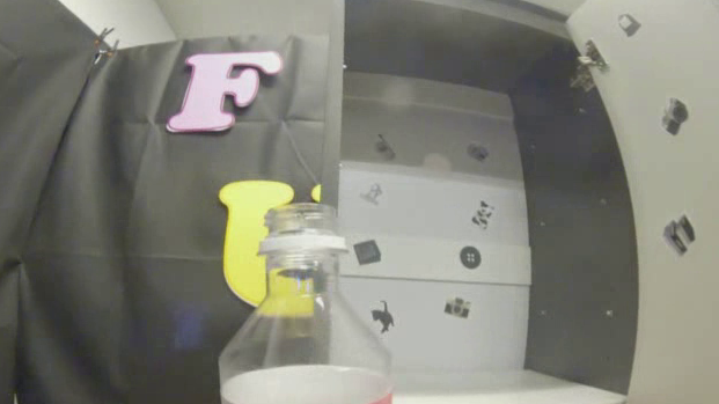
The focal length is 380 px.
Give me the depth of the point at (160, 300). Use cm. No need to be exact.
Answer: ~69 centimeters
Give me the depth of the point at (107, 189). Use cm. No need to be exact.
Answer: ~77 centimeters
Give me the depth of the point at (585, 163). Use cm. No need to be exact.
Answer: ~49 centimeters
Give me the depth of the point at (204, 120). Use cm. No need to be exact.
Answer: ~90 centimeters
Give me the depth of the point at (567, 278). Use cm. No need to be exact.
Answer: ~50 centimeters
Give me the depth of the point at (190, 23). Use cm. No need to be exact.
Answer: ~232 centimeters
